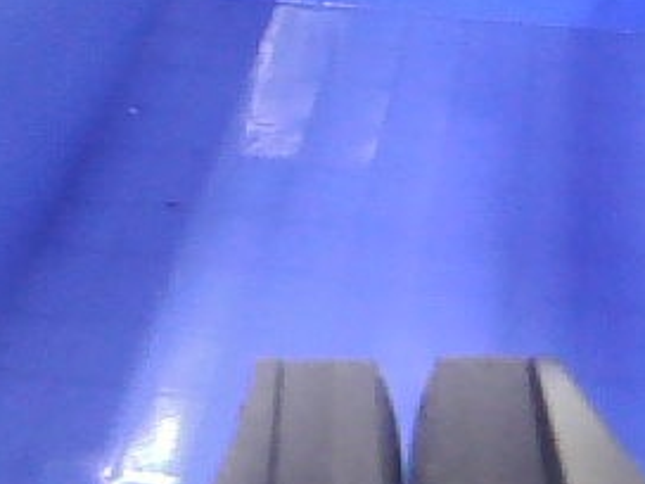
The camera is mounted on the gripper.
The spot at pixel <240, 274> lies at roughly 18.1 inches from the camera.
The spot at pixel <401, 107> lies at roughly 20.8 inches from the camera.
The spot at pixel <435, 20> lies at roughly 22.6 inches from the camera.
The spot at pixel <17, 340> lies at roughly 17.3 inches from the camera.
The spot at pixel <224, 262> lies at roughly 18.3 inches from the camera.
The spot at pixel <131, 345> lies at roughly 17.2 inches from the camera.
